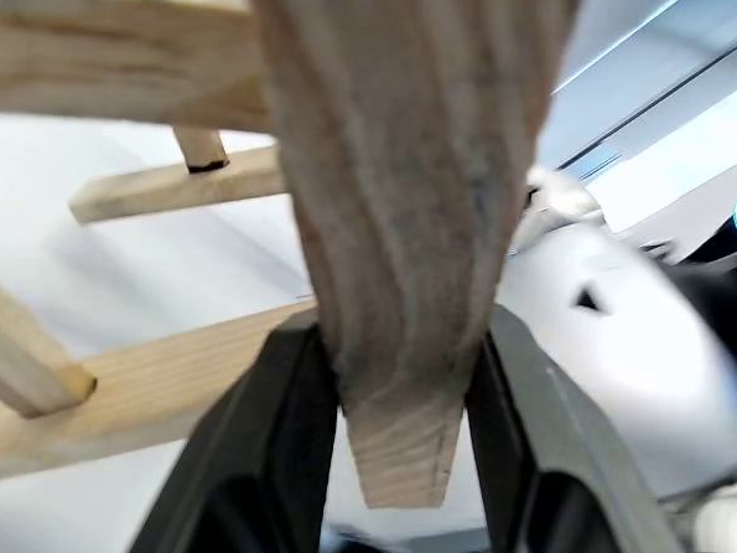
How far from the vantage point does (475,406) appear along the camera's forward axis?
72mm

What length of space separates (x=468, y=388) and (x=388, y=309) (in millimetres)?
26

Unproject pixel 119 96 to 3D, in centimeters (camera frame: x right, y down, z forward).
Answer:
(-4.0, -2.9, 6.3)

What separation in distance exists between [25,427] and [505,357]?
5.84 inches

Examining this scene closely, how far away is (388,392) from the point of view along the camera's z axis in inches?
2.99

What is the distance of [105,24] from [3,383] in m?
0.106

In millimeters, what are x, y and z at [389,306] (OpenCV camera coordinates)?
(4, 5, 63)

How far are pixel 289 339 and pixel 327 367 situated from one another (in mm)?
11

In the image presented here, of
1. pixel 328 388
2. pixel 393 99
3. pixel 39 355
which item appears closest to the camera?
pixel 393 99

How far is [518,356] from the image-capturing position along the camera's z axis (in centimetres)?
6.4

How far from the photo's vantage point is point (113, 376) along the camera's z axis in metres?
0.123

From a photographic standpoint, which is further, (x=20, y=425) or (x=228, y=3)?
(x=20, y=425)

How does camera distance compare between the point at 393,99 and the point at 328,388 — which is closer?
the point at 393,99

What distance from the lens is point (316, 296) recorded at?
2.49 inches

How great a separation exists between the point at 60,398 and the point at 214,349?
4.9 cm

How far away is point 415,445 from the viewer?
0.091m

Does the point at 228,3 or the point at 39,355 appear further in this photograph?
the point at 39,355

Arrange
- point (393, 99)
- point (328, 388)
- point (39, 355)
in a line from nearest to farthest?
point (393, 99) < point (328, 388) < point (39, 355)

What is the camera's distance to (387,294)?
0.204 feet

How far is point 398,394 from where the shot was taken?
7.6 cm

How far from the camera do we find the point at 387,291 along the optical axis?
0.062m

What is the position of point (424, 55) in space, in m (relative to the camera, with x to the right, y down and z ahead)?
(0.007, -0.026, 0.046)

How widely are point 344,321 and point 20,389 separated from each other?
0.110 m
